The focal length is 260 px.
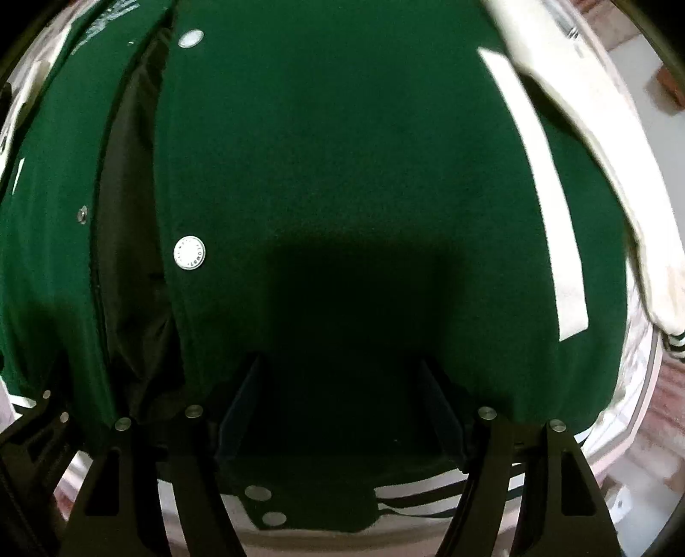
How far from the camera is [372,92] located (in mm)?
93

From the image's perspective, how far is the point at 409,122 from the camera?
0.095 metres

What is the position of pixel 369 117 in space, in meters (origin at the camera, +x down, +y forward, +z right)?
(-0.074, 0.094, 0.012)

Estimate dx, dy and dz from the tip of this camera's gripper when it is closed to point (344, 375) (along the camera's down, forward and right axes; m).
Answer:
(-0.002, -0.022, 0.000)

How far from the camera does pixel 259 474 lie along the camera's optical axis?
0.333ft

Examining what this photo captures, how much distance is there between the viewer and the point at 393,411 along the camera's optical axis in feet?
0.354

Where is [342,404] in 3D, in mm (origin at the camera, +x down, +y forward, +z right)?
(49, 108, 0)

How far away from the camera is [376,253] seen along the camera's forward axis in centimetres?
10.1

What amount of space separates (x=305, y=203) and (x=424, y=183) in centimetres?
4.9

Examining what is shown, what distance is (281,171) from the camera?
0.311 feet

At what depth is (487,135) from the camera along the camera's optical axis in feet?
0.317

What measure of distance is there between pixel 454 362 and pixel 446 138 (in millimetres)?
100

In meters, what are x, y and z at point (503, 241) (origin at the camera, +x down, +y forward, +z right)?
(-0.023, 0.103, 0.074)

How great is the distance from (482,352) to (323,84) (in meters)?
0.142

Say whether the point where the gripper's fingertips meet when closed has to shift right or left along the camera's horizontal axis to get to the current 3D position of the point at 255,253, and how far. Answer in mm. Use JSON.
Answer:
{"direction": "left", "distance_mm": 34}

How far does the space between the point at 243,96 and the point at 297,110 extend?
28mm

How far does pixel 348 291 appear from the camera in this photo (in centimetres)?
10.3

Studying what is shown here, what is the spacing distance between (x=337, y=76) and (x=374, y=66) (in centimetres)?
1.9

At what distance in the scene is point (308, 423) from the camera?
0.350ft

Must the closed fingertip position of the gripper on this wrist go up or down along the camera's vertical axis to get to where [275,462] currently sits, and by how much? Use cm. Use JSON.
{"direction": "down", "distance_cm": 4.4}

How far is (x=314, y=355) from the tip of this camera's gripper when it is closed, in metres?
0.028
